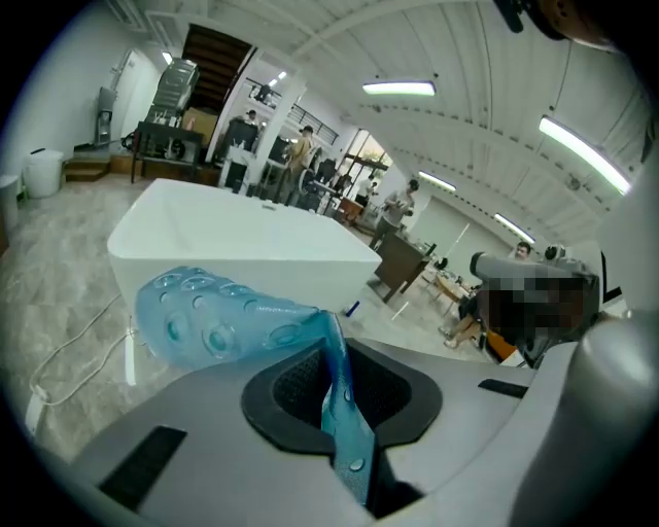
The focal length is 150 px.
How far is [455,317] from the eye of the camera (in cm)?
287.4

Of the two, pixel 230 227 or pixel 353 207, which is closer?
pixel 230 227

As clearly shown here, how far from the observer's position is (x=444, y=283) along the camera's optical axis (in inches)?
103.33

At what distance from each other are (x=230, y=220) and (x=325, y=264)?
0.48 m

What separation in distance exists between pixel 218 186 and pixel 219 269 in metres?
2.53

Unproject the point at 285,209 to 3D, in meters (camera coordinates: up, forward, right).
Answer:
(0.409, 1.128, -0.363)

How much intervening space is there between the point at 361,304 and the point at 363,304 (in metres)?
0.03

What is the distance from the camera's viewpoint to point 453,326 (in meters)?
2.38

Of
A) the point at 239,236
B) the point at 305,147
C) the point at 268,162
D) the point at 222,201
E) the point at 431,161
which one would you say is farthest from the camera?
the point at 431,161

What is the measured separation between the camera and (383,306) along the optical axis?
72.48 inches

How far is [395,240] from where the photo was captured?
1785mm

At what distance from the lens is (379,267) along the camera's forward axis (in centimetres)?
194.3

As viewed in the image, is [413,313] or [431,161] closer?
[413,313]

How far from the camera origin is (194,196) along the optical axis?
0.60 m

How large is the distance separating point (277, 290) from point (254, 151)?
332.7cm

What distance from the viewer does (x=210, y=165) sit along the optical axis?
2.16 meters

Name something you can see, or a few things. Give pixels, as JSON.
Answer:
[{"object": "mat", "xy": [211, 321]}]

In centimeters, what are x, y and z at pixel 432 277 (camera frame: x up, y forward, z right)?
(-46.3, 441.0, 313.9)
